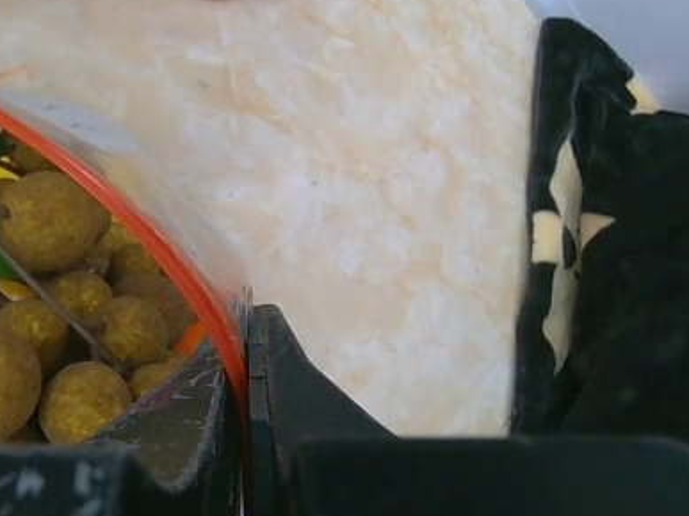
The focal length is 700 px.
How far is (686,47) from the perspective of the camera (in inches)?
20.61

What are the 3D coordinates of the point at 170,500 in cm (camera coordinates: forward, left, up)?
(4.1, 1.0, -1.4)

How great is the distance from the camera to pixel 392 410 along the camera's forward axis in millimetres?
416

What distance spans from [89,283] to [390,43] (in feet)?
1.135

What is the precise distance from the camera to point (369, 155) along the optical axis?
43.8 cm

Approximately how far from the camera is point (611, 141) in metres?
0.502

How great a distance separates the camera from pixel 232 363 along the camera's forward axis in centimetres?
10.5

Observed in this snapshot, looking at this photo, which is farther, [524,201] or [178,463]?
[524,201]

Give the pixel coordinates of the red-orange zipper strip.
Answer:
(134, 221)

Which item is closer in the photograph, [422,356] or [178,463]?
[178,463]

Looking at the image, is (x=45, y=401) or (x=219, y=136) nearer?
(x=45, y=401)

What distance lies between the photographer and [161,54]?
38.1 cm

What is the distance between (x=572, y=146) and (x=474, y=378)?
0.186 m

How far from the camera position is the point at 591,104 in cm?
52.5

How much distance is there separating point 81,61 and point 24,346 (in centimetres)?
25.5

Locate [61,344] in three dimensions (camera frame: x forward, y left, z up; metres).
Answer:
(0.156, 0.065, -0.020)

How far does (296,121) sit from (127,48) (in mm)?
107

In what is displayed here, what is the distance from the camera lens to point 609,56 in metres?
0.545
